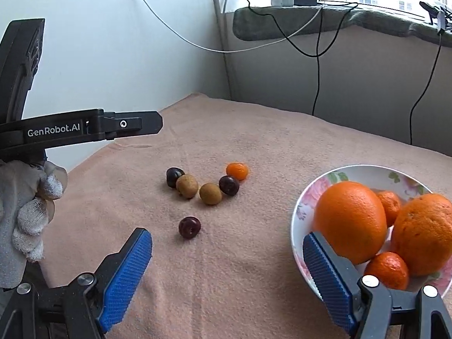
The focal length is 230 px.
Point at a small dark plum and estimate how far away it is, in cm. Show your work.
Pixel: (189, 226)
Opposite edges: (180, 235), (197, 218)
Apparent size = sqrt((197 - 180)^2 + (235 - 218)^2) = 24 px
Real size: about 2.5 cm
Depth = focal length * real size / apparent size = 230 * 2.5 / 24 = 24.0 cm
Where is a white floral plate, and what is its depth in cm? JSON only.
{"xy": [381, 178], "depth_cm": 22.4}
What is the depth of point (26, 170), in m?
0.124
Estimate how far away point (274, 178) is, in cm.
29.2
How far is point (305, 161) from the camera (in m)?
0.305
